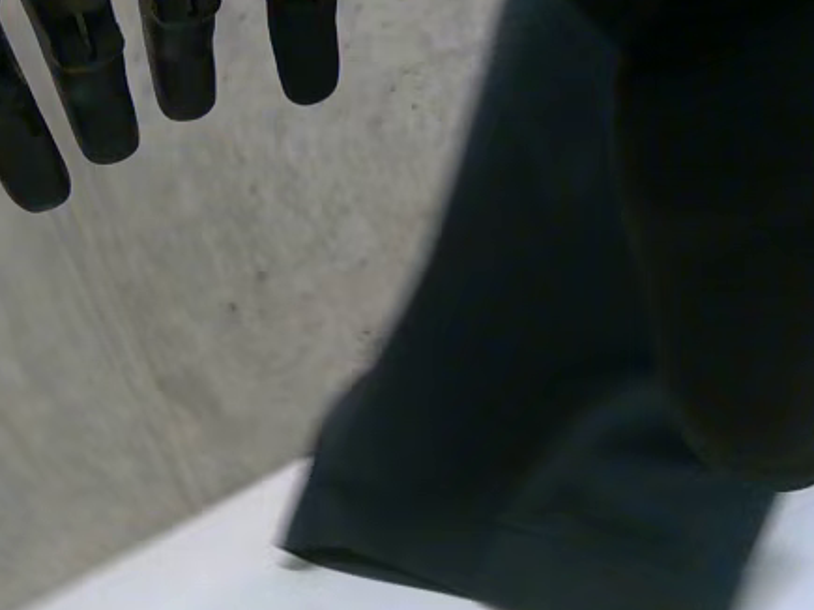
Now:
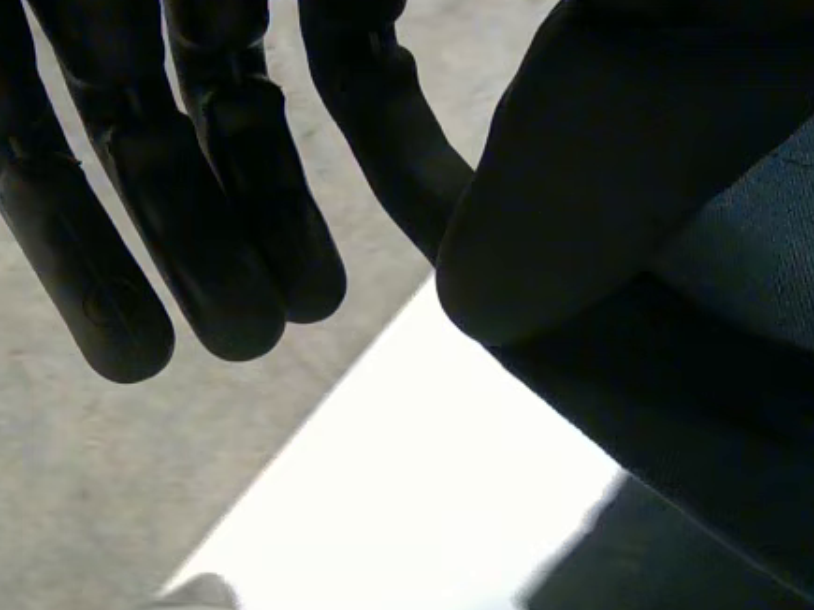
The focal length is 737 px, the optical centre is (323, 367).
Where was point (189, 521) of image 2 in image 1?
[4, 595]
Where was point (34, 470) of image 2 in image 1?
out of view
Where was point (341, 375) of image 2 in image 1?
[212, 504]
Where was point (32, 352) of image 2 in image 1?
out of view
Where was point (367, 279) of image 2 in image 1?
[270, 423]
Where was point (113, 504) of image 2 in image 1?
out of view
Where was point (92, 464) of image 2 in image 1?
out of view
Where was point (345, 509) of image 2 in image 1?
out of view
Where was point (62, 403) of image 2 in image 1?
out of view
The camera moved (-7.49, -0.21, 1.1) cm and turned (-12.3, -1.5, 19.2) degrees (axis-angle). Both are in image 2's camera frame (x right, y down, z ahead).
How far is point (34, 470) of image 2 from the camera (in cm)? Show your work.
Same point in image 1: out of view, so can't triangulate
Depth by eye: about 56.1 cm
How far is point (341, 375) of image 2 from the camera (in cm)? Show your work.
Same point in image 1: (212, 504)
Lens distortion: small
With the camera's turn undone = (212, 504) rotated by (12.3, 1.5, -19.2) degrees = (257, 372)
Disparity in x = 257 - 341 = -84 px
Pixels from centre = 257 - 323 = -66 px
Depth = (focal length * move right - pixels from centre * move ahead) / disparity = (737 * (-7.49) - (-66) * 1.1) / (-84) = (-5520.13 - (-72.6)) / (-84) = -5447.53 / (-84) = 64.9 cm
